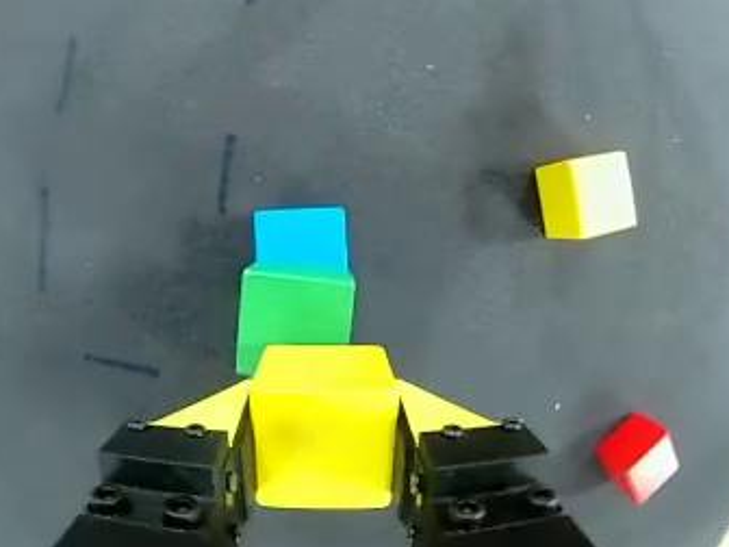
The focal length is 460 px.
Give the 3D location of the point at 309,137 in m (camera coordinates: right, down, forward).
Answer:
(-0.022, -0.054, 0.175)

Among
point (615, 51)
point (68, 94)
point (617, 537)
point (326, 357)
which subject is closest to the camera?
point (326, 357)

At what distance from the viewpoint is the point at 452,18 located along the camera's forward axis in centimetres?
17.5

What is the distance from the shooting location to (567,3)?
7.06 inches

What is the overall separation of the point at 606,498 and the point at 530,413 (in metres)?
0.087

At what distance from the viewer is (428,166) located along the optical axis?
0.180 meters

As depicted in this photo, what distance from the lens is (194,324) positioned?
17.8 cm

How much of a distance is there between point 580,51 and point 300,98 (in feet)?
0.445

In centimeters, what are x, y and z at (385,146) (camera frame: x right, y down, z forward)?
(0.9, -5.1, 17.8)

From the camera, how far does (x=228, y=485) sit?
7.9 centimetres

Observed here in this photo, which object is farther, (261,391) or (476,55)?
(476,55)

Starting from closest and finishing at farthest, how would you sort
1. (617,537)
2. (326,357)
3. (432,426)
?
(432,426) < (326,357) < (617,537)

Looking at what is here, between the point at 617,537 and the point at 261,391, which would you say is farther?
the point at 617,537

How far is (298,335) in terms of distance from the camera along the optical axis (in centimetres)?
12.6

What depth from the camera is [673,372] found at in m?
0.204

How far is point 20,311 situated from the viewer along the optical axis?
0.554 feet

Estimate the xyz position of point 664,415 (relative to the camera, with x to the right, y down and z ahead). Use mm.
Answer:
(168, 84, 206)

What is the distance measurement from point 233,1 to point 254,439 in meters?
0.172

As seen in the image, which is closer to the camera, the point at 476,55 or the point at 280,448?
the point at 280,448

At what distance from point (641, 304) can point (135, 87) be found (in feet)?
0.839

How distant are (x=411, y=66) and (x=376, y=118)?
28 millimetres

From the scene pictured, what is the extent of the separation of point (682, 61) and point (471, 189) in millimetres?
155

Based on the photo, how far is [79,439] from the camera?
0.178 meters
